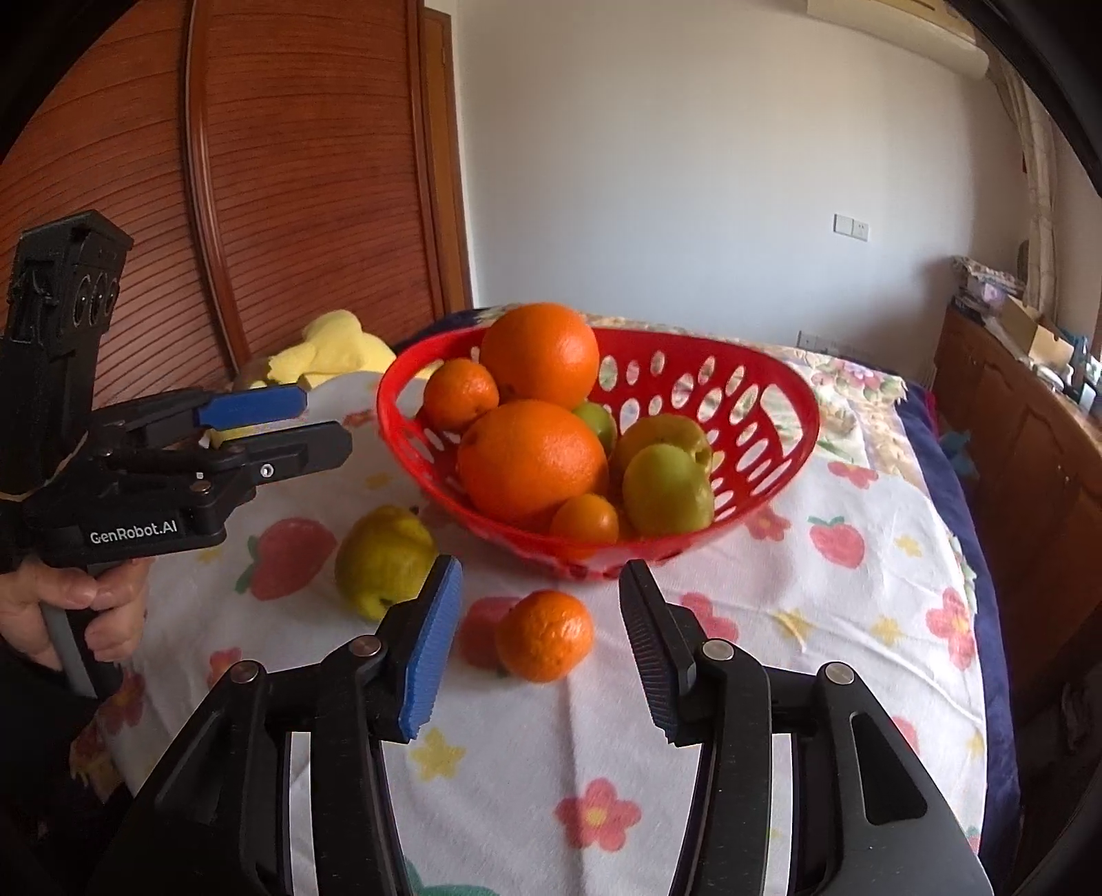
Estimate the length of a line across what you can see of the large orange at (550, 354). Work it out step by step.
Physical size ≈ 7.8 cm
Edge pixels: (480, 346), (599, 361)
Size in pixels = √((599 − 480)² + (361 − 346)²) = 120 px
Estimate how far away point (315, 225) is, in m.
0.782
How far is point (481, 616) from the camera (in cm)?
22.0
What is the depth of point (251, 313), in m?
0.711
